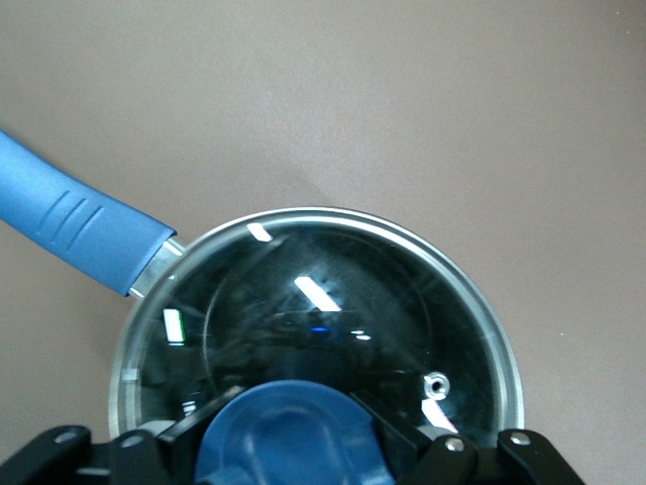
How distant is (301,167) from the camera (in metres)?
0.253

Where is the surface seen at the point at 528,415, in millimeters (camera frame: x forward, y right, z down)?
(262, 136, 114)

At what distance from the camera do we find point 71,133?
250 millimetres

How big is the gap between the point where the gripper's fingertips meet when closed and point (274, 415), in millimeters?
44

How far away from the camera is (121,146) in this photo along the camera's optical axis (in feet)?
0.823

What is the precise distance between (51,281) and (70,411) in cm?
8.7

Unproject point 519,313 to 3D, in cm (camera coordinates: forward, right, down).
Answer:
(25.9, 12.9, 4.4)

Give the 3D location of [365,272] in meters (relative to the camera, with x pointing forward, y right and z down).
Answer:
(0.183, 0.019, 0.012)

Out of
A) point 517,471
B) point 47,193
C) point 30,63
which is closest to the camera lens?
point 517,471

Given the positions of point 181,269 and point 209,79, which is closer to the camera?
point 181,269

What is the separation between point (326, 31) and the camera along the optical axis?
0.822 ft

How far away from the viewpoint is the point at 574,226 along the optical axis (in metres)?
0.257

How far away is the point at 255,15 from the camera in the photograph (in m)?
0.250

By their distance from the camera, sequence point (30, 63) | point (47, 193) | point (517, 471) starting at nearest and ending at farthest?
point (517, 471) < point (47, 193) < point (30, 63)

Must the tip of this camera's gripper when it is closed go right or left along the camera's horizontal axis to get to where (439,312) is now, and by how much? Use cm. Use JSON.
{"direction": "right", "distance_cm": 6.2}

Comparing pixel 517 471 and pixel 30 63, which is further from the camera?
pixel 30 63

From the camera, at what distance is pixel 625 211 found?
257 mm

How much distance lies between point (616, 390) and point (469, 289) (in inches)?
7.04

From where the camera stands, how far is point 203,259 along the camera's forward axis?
176 millimetres

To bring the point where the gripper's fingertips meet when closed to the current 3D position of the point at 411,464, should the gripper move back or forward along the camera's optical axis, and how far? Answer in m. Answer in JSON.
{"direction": "back", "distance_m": 0.061}

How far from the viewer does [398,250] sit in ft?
0.576

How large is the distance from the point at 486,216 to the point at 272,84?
16.4cm

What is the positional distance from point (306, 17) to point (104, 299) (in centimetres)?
22.5

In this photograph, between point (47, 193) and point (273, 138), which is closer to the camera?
point (47, 193)

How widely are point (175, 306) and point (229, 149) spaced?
0.117 meters

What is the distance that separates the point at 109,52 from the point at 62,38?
31 millimetres

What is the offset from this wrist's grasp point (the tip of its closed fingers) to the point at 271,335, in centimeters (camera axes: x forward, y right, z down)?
(1.5, -1.5, -2.1)
